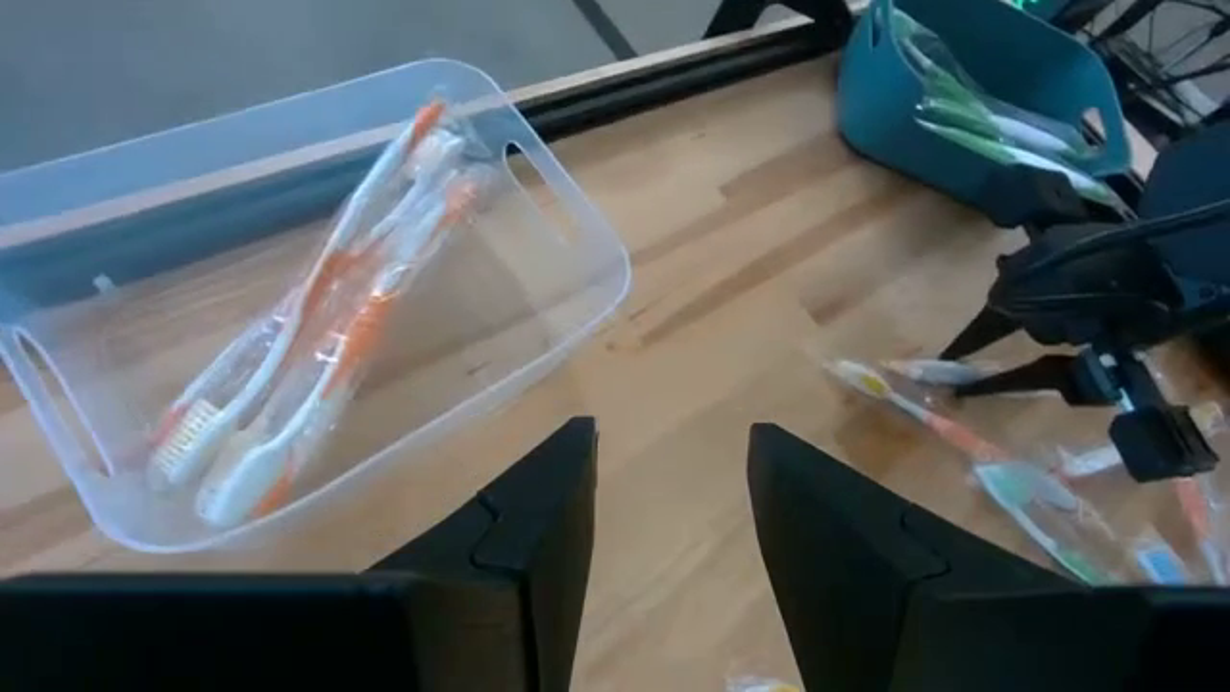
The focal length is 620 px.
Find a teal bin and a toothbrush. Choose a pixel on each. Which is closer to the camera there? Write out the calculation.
Teal bin: pixel (1023, 58), depth ≈ 49.9 cm
Toothbrush: pixel (245, 489), depth ≈ 21.5 cm
Depths: 21.5 < 49.9
Closer to the camera: toothbrush
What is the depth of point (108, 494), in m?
0.184
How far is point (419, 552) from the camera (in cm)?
6.3
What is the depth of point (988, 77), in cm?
51.3
